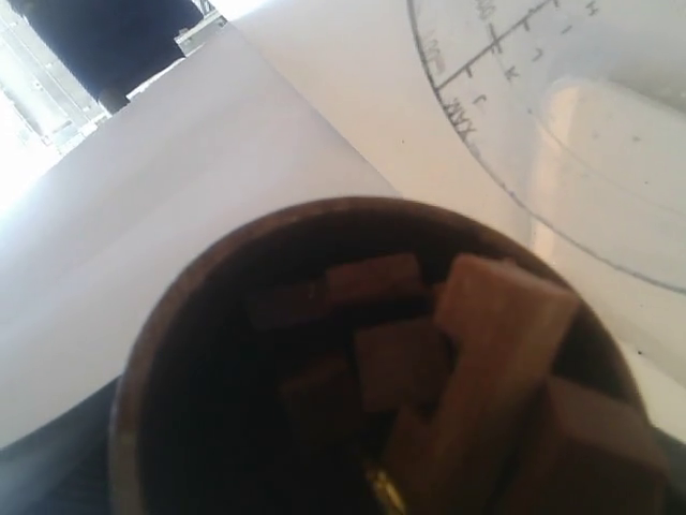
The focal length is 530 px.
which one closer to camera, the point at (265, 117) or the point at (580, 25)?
the point at (580, 25)
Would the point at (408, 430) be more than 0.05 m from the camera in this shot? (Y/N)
Y
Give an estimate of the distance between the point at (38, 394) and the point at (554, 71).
roughly 0.587 m
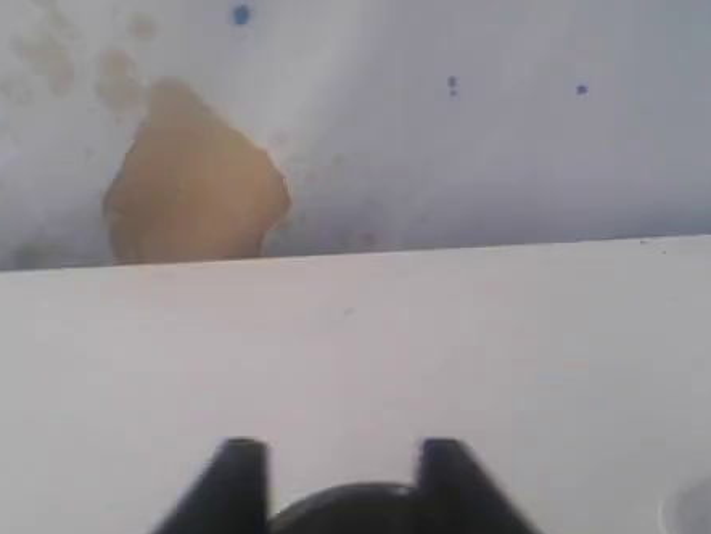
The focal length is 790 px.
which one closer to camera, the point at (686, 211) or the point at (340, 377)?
the point at (340, 377)
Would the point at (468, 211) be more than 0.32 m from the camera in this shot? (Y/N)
Y
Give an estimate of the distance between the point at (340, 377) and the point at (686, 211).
roughly 0.245 m
